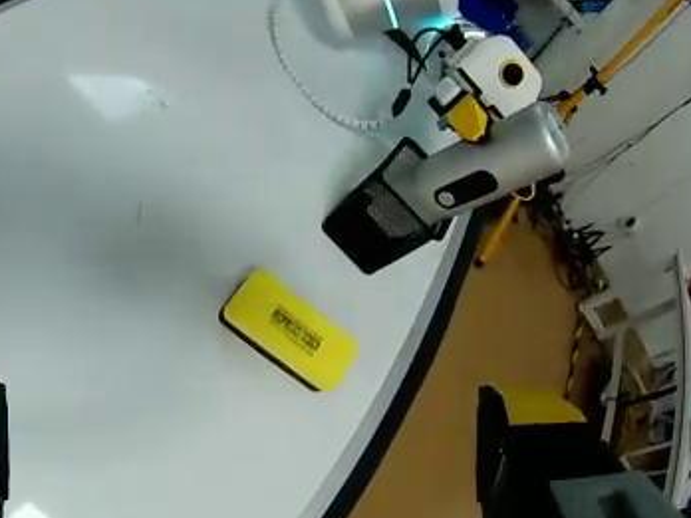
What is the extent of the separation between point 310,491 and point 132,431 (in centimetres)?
15.0

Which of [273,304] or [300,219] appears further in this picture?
[300,219]

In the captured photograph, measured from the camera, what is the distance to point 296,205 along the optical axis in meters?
0.40

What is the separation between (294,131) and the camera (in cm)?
43.5

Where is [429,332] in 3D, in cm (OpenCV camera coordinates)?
(9.1, 7.8, 43.6)

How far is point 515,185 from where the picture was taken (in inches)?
11.36

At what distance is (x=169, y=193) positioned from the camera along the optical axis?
329mm

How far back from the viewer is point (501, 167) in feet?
0.92

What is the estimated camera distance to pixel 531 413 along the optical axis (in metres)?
0.09

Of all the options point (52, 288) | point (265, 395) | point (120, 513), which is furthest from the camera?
point (265, 395)

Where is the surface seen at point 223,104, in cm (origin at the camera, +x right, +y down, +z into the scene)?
(-12.2, -16.0, 39.7)

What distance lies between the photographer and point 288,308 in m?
0.33

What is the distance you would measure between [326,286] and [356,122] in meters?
0.23

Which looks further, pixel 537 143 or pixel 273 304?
pixel 273 304

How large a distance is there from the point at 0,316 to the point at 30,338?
0.092 ft

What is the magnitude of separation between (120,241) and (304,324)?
16.0 centimetres

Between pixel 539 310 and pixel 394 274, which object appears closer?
pixel 394 274

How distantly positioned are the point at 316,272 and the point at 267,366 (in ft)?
0.33

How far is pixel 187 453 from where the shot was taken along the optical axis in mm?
265

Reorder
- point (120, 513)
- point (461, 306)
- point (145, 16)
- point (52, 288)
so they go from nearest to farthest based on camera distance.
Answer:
point (120, 513) < point (52, 288) < point (145, 16) < point (461, 306)

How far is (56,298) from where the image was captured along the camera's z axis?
0.25 meters

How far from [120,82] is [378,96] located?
344mm

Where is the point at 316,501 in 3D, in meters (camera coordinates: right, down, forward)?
(-0.012, 0.200, 0.305)
